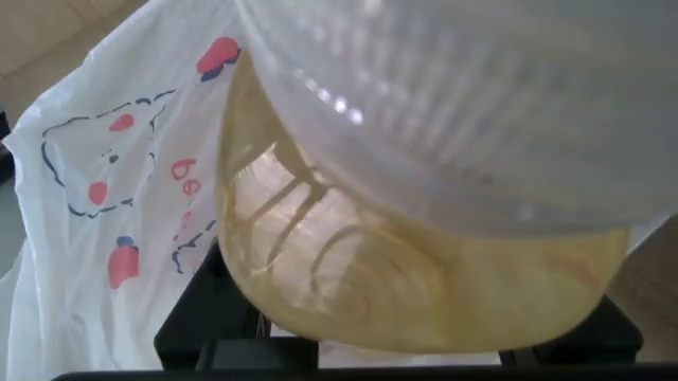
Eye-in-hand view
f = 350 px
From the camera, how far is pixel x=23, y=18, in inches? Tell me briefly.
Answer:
15.8 inches or so.
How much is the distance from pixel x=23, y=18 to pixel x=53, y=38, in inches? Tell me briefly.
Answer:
Roughly 1.2 inches.
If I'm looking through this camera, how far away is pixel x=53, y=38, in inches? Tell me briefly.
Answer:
Approximately 16.7 inches.
